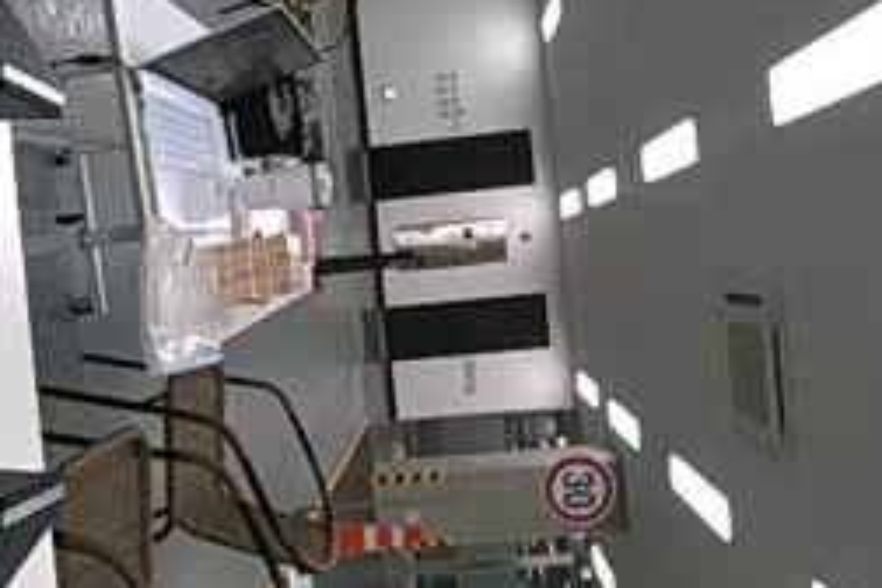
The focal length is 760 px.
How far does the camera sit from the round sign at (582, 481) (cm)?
Around 477.1 centimetres.
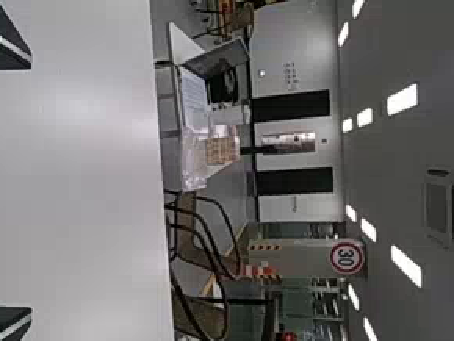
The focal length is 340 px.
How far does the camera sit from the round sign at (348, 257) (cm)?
Around 461.9 centimetres.
